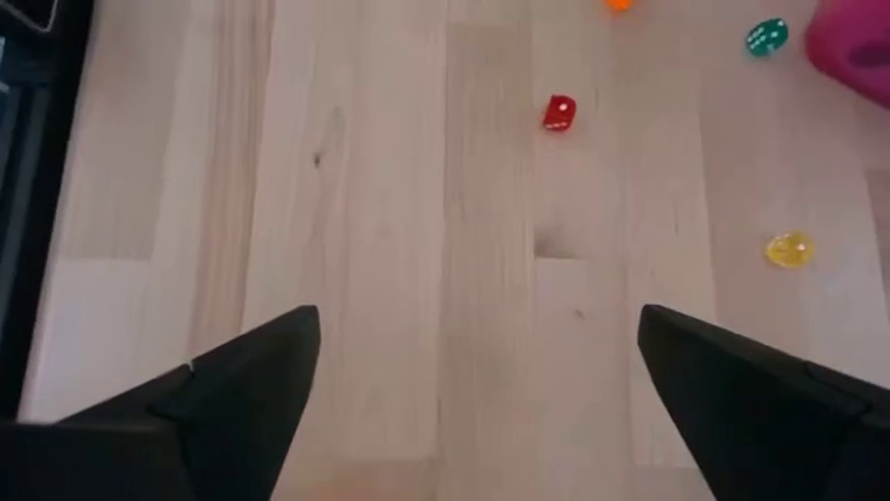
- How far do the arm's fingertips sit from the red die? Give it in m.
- 0.165 m.
